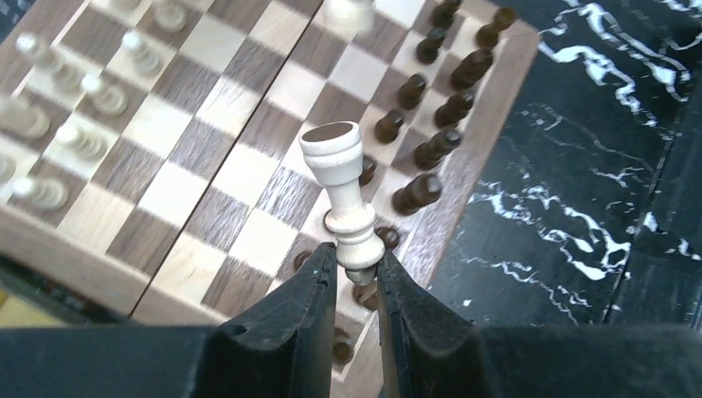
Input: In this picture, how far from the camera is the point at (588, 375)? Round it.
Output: 3 cm
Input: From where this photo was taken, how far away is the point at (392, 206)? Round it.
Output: 25 cm
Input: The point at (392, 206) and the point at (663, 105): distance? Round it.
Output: 25 cm
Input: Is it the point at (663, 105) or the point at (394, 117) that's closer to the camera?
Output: the point at (394, 117)
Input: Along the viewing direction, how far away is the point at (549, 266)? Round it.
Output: 29 cm
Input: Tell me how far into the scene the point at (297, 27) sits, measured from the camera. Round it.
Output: 26 cm
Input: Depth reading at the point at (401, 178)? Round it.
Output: 26 cm
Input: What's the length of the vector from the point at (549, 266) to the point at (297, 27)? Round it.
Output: 24 cm
